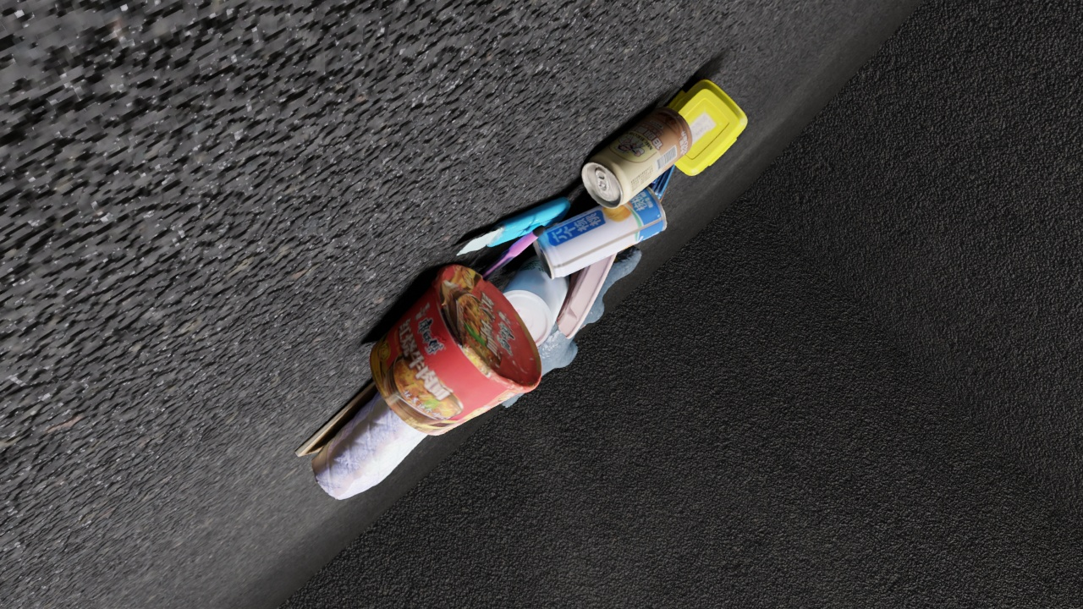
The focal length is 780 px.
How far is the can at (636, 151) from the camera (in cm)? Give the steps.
Opposite edges: (589, 195), (687, 122)
True size parallel to the image plane ≈ 12.6 cm
Size in the image = √((687 - 589)² + (195 - 122)²) = 122 px
Depth = focal length × true size / size in the image = 780 × 12.6 / 122 = 80.6 cm
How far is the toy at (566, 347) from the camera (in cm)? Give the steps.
Opposite edges: (636, 247), (504, 407)
True size parallel to the image plane ≈ 34.4 cm
Size in the image = √((636 - 504)² + (407 - 247)²) = 207 px
Depth = focal length × true size / size in the image = 780 × 34.4 / 207 = 129.6 cm
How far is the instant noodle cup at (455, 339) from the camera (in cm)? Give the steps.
Opposite edges: (510, 302), (403, 420)
True size parallel to the image plane ≈ 14.9 cm
Size in the image = √((510 - 403)² + (420 - 302)²) = 159 px
Depth = focal length × true size / size in the image = 780 × 14.9 / 159 = 73.1 cm
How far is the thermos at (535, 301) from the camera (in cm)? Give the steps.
Opposite edges: (568, 281), (530, 333)
True size parallel to the image plane ≈ 7.4 cm
Size in the image = √((568 - 530)² + (333 - 281)²) = 64 px
Depth = focal length × true size / size in the image = 780 × 7.4 / 64 = 90.2 cm
